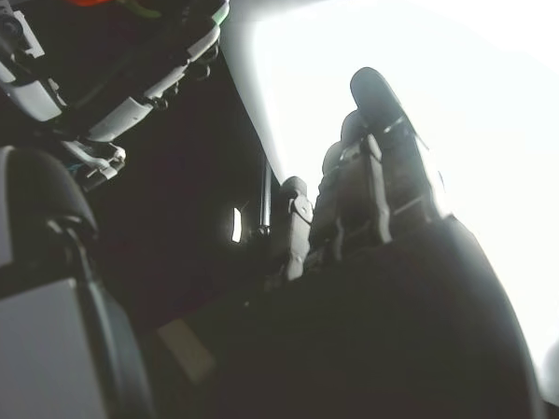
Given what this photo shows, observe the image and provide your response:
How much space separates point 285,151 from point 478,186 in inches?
15.60

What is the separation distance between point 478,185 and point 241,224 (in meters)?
0.46

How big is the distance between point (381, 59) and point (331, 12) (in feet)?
0.31

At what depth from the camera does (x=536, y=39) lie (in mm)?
277

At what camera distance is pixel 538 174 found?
329mm

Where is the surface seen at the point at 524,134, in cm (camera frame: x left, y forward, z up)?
(-27.1, 32.1, 8.3)

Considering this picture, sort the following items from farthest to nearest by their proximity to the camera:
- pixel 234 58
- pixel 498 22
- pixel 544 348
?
pixel 234 58 → pixel 544 348 → pixel 498 22

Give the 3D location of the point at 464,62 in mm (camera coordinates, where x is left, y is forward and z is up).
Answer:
(-204, 333, 164)

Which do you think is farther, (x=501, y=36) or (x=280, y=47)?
(x=280, y=47)

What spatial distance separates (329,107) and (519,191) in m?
0.30

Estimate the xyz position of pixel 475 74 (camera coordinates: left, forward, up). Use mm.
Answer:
(-216, 330, 150)

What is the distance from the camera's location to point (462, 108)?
35.7cm

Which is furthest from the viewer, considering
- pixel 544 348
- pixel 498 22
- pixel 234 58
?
pixel 234 58

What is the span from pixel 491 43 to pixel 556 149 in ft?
0.43

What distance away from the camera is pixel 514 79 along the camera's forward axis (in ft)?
1.00

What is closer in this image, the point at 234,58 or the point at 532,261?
the point at 532,261

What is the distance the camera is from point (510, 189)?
360 millimetres

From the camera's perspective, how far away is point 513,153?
33.8 centimetres

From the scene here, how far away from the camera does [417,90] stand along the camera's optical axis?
1.278 feet

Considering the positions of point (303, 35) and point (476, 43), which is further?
point (303, 35)

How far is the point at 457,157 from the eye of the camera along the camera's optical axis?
389 mm

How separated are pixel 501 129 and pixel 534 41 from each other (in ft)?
0.29

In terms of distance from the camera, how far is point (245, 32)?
0.57 m
